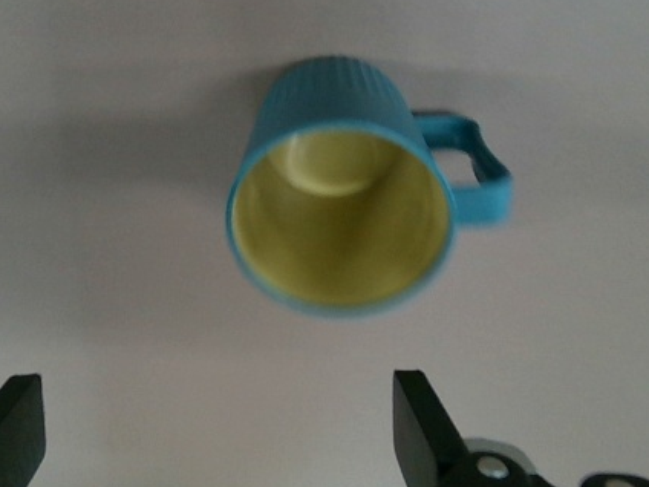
- If the image gets a direction arrow showing which way the gripper must move to reach the handle at (487, 202), does it point left or right?
- Right
- In 'from the camera, the cup at (343, 210) is on the ___ of the handle at (487, 202)', which option is incorrect, right or left?
- Right
